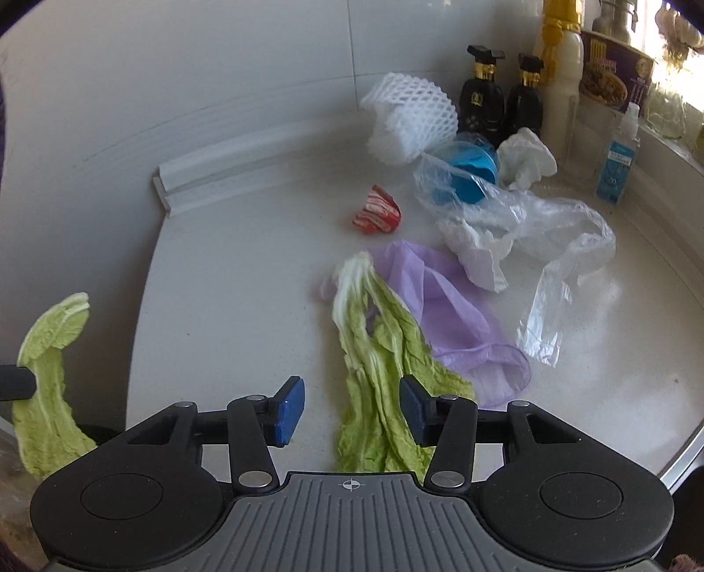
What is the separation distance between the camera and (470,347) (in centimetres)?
21.0

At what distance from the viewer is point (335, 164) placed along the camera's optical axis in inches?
14.76

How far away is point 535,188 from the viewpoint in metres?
0.335

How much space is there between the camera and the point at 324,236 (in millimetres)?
299

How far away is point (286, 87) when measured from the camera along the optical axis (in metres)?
0.311

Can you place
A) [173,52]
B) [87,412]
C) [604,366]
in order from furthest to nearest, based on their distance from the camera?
1. [87,412]
2. [173,52]
3. [604,366]

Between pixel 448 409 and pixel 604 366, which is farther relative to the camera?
pixel 604 366

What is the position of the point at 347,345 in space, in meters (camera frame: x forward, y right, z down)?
(0.216, -0.006, 0.028)

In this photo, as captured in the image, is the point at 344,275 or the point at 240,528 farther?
the point at 344,275

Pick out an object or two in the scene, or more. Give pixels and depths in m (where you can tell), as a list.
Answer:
- purple bag (445, 308): 0.222 m
- cabbage leaf (379, 352): 0.208 m
- table (229, 282): 0.275 m
- blue cup (467, 172)
- clear plastic bag (550, 273)
- white ledge (211, 176): 0.349 m

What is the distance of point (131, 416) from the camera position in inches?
7.71

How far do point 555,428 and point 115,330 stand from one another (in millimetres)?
654

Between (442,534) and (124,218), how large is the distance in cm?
48.3

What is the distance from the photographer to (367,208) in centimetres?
28.9

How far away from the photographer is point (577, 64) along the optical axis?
25.4cm

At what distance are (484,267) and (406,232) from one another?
0.292 feet

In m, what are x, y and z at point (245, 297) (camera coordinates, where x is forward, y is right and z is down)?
(0.263, -0.092, -0.004)

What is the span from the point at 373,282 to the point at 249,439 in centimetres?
18.0
